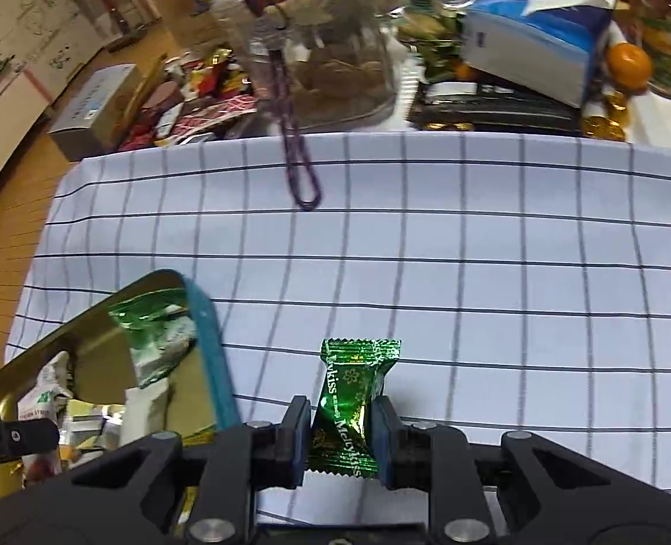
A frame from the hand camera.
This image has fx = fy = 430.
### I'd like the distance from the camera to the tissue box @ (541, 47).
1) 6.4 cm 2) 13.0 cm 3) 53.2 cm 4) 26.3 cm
4

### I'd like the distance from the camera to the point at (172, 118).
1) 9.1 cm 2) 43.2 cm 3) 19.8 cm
2

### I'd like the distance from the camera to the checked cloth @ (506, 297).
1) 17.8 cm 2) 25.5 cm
2

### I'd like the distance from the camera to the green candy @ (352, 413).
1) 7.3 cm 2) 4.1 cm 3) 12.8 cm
3

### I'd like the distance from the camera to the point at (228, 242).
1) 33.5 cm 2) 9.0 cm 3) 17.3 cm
1

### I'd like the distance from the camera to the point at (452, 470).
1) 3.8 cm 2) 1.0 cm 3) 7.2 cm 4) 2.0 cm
3

